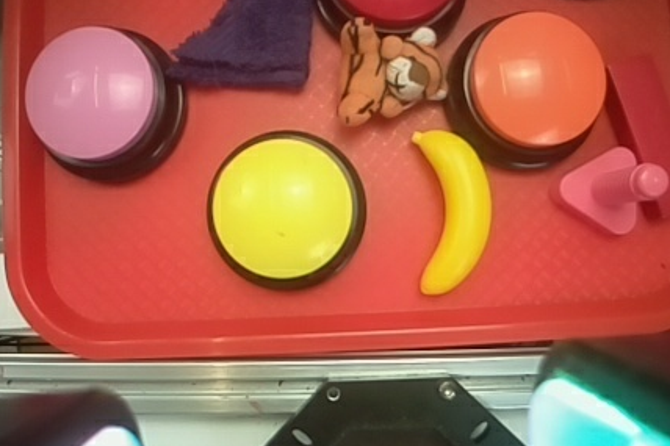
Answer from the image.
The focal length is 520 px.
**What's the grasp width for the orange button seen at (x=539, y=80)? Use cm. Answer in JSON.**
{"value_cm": 7.6}

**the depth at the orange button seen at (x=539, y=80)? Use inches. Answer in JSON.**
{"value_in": 10.2}

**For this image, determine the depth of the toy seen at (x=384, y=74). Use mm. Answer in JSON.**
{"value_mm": 266}

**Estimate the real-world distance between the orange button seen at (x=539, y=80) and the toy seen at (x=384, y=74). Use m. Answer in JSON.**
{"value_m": 0.079}

